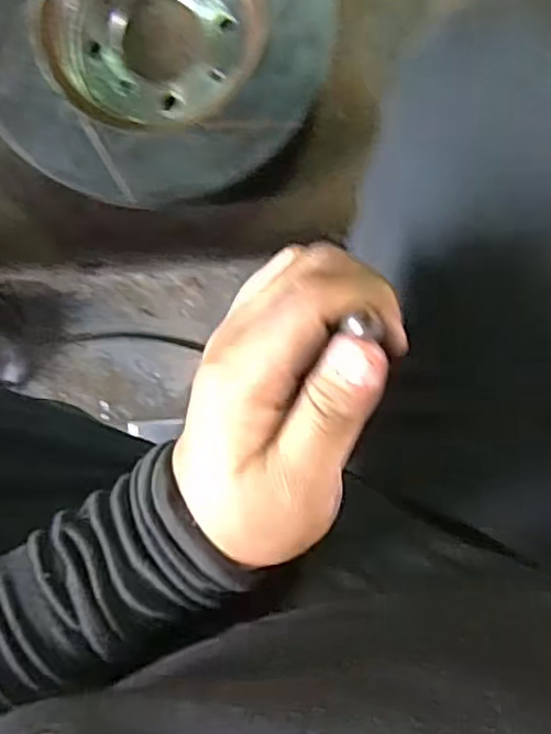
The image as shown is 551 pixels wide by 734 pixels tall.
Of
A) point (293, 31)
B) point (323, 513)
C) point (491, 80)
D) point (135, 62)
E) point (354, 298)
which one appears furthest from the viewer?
point (135, 62)

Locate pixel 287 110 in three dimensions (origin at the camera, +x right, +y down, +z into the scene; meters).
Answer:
(0.008, -0.177, 0.465)

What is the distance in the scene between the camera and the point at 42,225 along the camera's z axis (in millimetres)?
520

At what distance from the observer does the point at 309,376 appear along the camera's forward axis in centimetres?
21.6

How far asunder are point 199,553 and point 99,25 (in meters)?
0.423

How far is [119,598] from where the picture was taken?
0.799ft

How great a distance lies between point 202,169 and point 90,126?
0.274 ft

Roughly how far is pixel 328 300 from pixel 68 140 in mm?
341

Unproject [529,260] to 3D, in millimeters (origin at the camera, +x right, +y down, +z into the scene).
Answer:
(108, -45, 292)

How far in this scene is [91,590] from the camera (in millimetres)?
243

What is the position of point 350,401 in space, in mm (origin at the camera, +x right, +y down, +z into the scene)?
(23, 10, 210)

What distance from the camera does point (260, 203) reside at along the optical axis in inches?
20.48

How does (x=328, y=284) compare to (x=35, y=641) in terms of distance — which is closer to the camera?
(x=328, y=284)

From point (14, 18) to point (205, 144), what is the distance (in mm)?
159

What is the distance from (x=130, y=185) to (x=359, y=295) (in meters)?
0.317

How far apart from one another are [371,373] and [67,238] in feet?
1.272

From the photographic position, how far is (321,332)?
0.206 meters

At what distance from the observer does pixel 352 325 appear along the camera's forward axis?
205mm

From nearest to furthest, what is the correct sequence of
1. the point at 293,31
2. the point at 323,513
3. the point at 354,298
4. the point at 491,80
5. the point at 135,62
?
the point at 354,298 → the point at 323,513 → the point at 491,80 → the point at 293,31 → the point at 135,62

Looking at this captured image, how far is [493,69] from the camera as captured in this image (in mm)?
288

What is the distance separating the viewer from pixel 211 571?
9.65 inches

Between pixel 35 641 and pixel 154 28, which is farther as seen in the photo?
pixel 154 28
